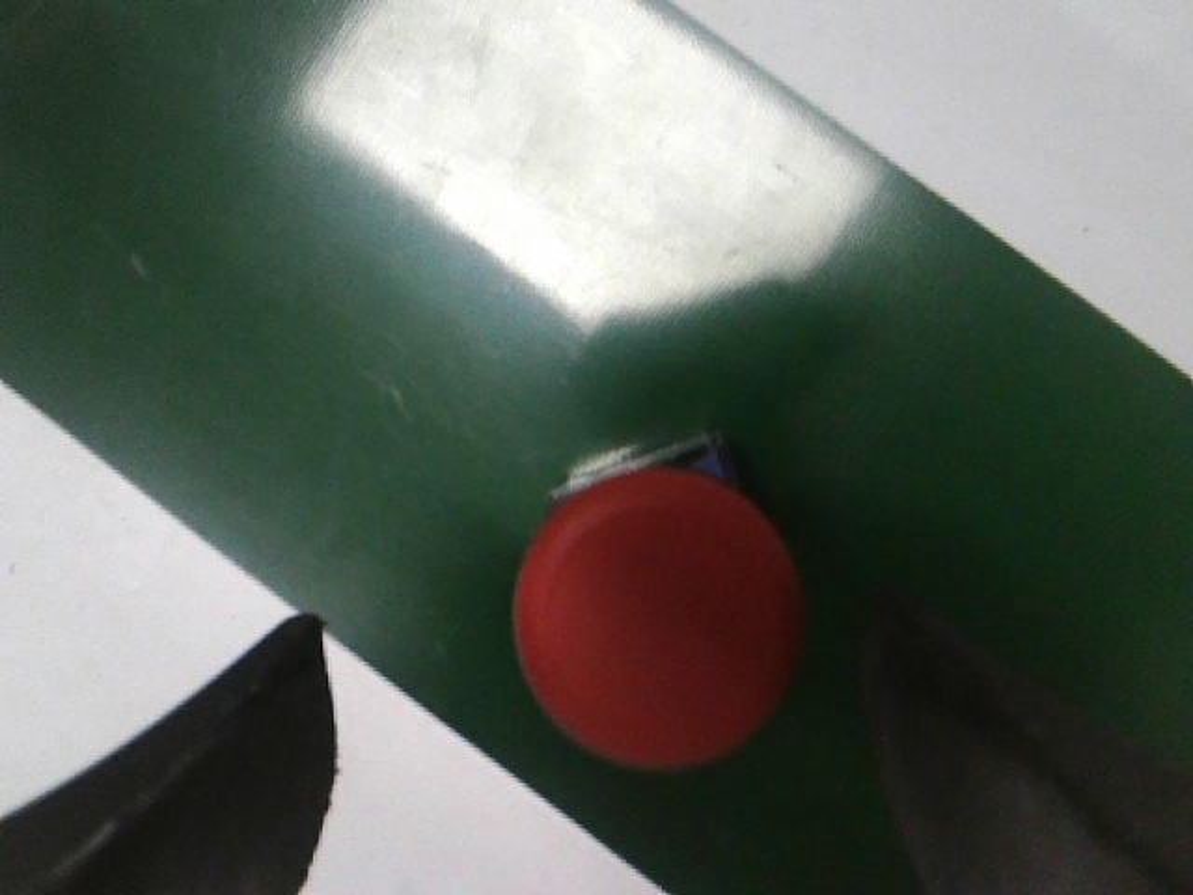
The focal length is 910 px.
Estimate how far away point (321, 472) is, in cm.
19.7
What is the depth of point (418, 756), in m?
0.277
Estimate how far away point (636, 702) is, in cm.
13.0
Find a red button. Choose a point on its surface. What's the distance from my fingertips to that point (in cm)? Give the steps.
Where the fingertips would meet: at (607, 676), depth ≈ 11.7 cm
Red button: at (660, 606), depth ≈ 13.2 cm
Forward = object depth - fingertip depth = 13.2 - 11.7 = 1.5 cm
Right of the fingertips ≈ 0.8 cm
Down from the fingertips ≈ -0.6 cm
Straight-line distance = √(forward² + right² + down²) = √(1.5² + 0.8² + (-0.6)²) = 1.8 cm
